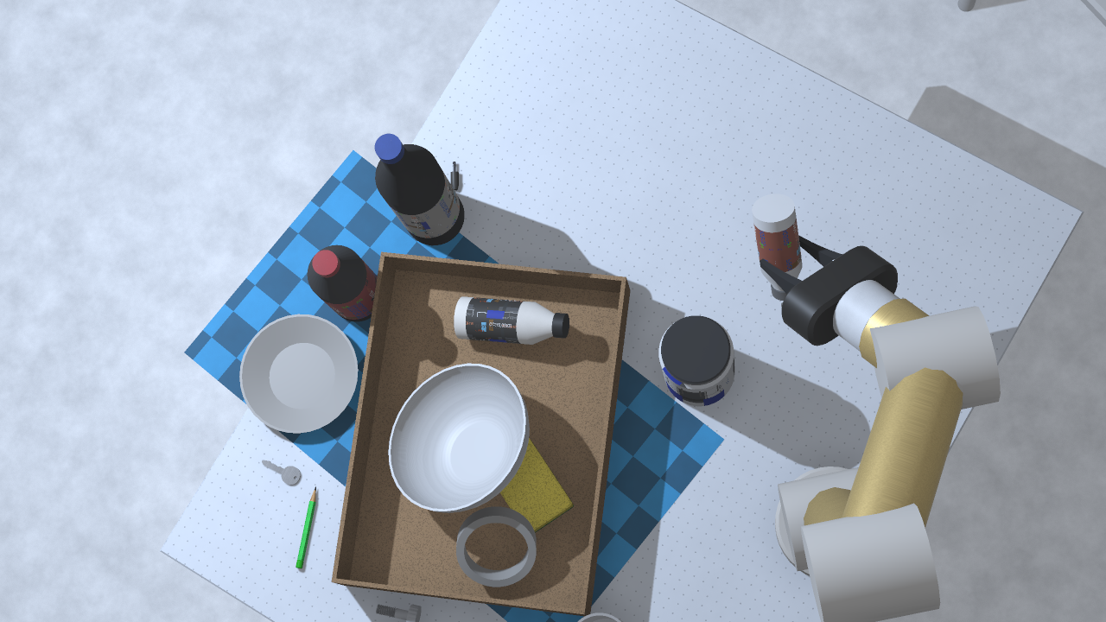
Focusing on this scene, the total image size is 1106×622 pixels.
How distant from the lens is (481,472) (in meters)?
2.178

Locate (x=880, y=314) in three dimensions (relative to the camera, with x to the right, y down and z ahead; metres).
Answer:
(0.336, 0.003, 1.870)

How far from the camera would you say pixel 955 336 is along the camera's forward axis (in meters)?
1.812

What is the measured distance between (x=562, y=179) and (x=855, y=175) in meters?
0.362

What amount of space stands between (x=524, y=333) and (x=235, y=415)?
1.066 m

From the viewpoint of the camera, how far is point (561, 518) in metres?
2.189

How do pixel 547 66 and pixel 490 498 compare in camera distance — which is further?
pixel 547 66

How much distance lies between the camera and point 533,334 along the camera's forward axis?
2.179 metres

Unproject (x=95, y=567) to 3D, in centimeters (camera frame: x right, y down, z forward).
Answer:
(-77.4, 43.3, 307.6)

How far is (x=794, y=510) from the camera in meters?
2.024

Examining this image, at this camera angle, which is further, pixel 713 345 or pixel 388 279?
pixel 388 279

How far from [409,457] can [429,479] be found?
0.118ft

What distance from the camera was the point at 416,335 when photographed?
7.395 feet

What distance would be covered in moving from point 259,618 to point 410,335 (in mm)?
964

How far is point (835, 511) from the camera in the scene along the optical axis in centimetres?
185.6

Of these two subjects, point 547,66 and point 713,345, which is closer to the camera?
point 713,345

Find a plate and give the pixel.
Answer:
(298, 373)

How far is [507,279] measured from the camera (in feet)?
7.364
